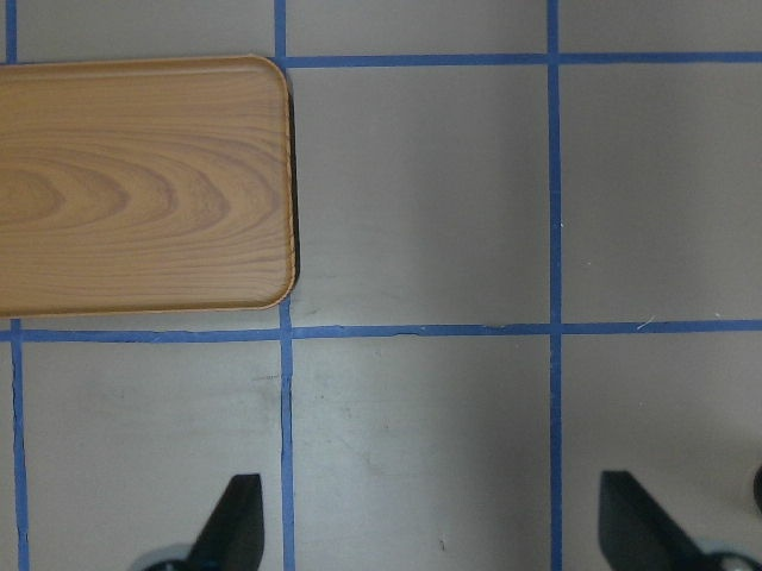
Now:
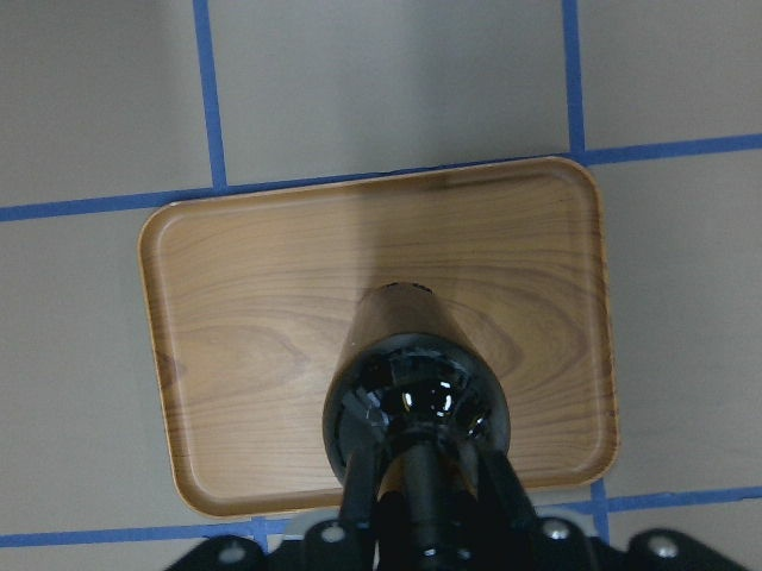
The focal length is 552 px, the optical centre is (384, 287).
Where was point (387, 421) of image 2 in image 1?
moved
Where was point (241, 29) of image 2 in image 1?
out of view
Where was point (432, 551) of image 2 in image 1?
out of view
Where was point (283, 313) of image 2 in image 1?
[48, 162]
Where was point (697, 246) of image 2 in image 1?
[365, 134]
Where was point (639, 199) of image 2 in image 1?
[324, 95]
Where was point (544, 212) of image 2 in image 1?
[251, 98]
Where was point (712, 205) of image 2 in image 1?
[377, 104]
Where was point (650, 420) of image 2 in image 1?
[327, 267]
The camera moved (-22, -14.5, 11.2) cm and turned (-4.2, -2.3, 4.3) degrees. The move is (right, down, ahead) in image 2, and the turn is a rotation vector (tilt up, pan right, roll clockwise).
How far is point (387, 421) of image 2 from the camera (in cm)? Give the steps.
Same point in image 1: it moved, so can't triangulate
Depth: about 19.4 cm
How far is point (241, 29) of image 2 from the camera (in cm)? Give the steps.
Same point in image 1: out of view, so can't triangulate
Depth: about 37.1 cm
